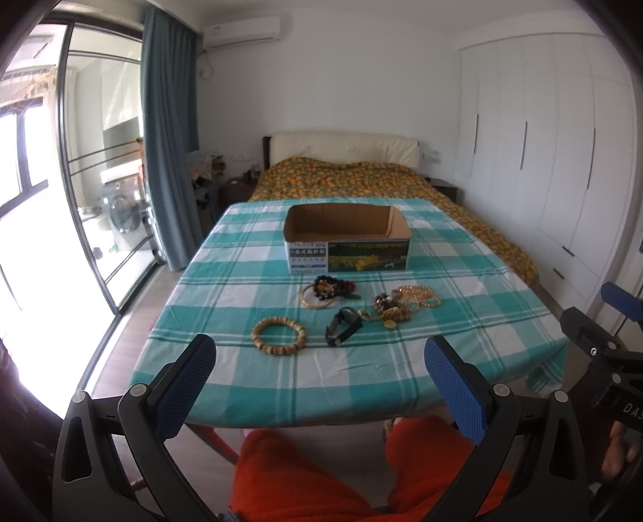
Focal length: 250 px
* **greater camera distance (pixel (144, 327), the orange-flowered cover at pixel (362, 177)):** the orange-flowered cover at pixel (362, 177)
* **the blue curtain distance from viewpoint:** 1523 millimetres
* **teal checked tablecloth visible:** YES
